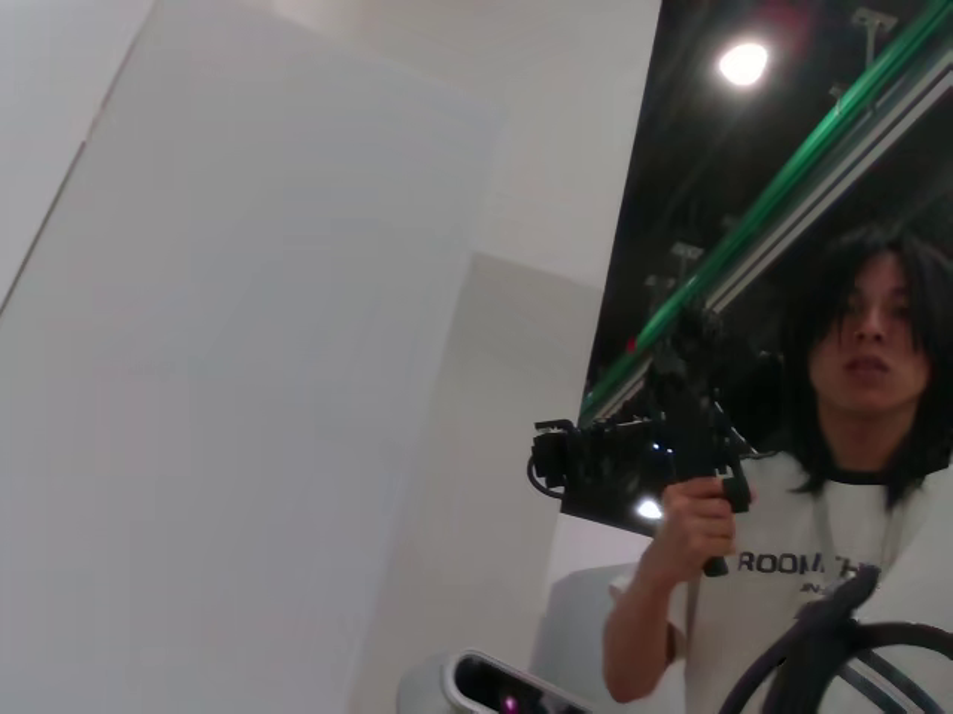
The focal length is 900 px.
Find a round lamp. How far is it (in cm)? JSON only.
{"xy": [743, 63], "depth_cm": 383.5}
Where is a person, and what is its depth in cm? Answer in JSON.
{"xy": [834, 493], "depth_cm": 101.9}
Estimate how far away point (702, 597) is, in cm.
104.7
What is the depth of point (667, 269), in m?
5.509
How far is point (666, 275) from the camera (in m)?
5.577
